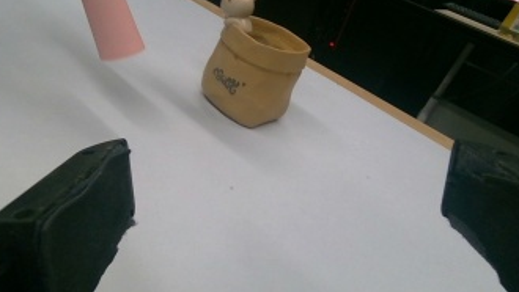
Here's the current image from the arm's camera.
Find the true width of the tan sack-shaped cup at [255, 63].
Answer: I'd estimate 7.7 centimetres.
